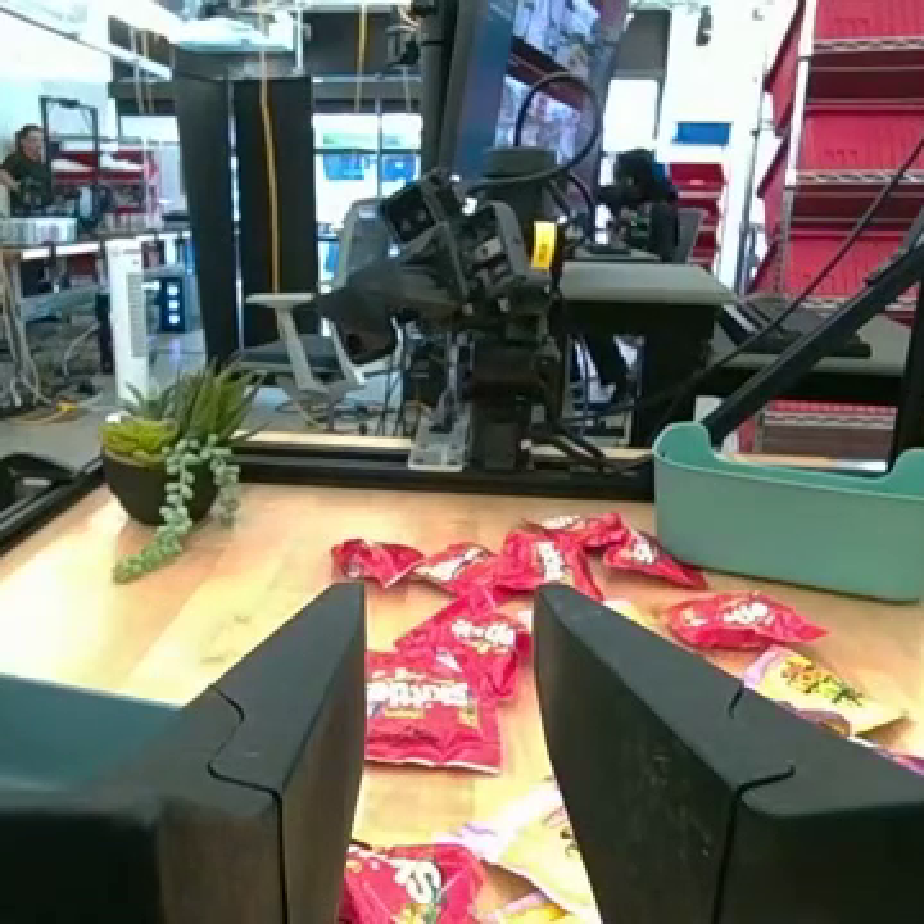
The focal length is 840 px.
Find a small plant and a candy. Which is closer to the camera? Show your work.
Small plant: pixel (175, 432), depth ≈ 65.7 cm
Candy: pixel (730, 619), depth ≈ 50.0 cm
Depths: 50.0 < 65.7
Closer: candy
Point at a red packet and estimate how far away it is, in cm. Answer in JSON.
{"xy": [432, 714], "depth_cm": 39.5}
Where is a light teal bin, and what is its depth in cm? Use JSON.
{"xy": [843, 535], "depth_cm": 54.7}
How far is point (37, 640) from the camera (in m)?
0.493
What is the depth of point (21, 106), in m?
4.581
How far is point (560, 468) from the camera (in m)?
0.782
